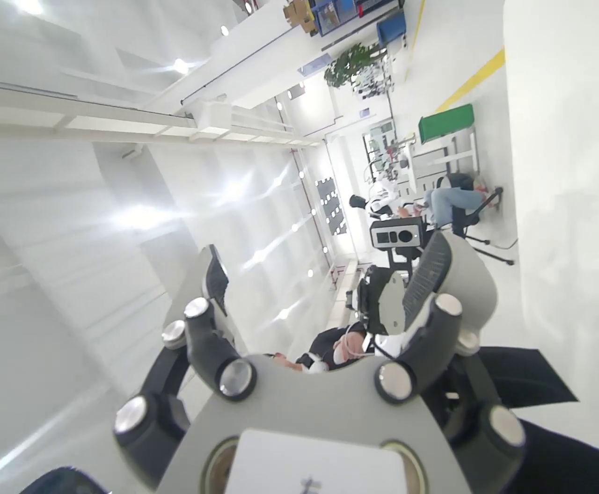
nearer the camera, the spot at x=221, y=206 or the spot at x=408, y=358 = the spot at x=408, y=358
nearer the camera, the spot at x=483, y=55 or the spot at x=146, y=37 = the spot at x=483, y=55
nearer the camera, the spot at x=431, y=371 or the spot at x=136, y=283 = the spot at x=431, y=371
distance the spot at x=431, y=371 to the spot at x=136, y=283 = 4.9 m
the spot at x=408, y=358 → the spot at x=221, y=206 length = 5.2 m
